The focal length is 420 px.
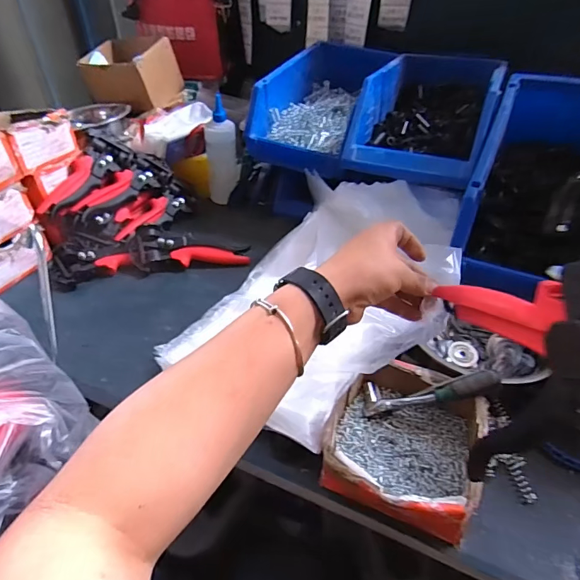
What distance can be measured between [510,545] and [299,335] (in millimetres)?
324

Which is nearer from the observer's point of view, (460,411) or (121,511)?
(121,511)

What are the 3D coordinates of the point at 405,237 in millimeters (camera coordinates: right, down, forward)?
(109, -50, 399)

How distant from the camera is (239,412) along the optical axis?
0.281 meters

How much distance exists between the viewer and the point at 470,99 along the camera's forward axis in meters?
0.720

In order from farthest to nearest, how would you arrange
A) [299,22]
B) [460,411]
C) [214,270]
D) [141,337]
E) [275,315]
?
1. [299,22]
2. [214,270]
3. [141,337]
4. [460,411]
5. [275,315]

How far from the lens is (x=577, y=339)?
0.718 feet

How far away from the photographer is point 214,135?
2.692 ft

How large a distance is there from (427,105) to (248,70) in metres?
0.469

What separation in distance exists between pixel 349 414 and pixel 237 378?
24.3 centimetres

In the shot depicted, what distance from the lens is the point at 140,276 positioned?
0.739m

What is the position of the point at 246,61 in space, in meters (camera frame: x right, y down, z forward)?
(-0.101, -0.535, 0.989)

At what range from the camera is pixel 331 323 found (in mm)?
318

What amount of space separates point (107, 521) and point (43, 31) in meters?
1.635

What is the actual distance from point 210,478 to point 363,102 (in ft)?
1.864

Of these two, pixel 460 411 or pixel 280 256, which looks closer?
pixel 460 411

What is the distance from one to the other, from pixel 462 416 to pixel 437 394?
0.051 m

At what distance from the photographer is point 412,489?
437 mm

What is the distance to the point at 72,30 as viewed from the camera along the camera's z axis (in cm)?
144.3

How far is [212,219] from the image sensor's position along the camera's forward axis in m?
0.879

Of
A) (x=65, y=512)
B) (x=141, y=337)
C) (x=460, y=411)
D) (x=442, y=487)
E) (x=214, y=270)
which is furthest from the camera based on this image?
(x=214, y=270)

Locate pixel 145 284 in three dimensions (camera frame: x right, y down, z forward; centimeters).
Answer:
(-24.9, -1.0, 72.7)

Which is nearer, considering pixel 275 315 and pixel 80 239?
pixel 275 315
